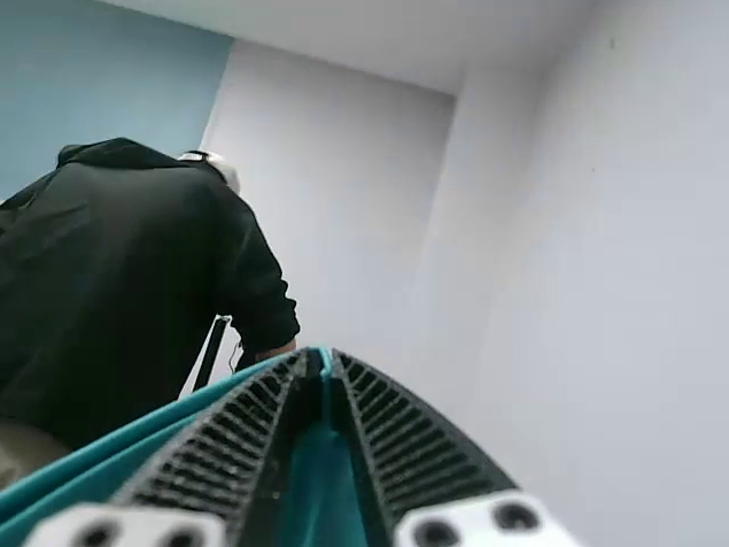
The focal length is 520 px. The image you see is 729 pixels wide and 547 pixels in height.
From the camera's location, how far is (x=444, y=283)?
5.797 feet

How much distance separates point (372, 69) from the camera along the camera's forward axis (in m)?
2.070

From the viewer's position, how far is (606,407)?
1.044 metres

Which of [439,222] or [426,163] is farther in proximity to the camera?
[426,163]

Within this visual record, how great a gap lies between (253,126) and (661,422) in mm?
1730

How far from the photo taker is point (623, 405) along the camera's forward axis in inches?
39.17

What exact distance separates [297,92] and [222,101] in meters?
0.306

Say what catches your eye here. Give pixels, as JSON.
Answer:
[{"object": "teal shirt", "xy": [102, 469]}]

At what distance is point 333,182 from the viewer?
2.043m

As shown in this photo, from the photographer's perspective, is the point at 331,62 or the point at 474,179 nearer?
the point at 474,179

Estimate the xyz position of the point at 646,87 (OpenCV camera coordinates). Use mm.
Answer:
(634, -416, 1176)

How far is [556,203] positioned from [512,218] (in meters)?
0.307

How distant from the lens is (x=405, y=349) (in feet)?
5.645

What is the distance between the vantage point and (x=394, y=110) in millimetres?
2105

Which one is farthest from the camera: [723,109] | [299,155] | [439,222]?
[299,155]

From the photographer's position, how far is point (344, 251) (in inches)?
78.63

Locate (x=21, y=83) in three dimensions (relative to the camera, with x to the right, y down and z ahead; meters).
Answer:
(-1.376, -0.762, 2.064)

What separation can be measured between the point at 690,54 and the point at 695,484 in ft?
2.676
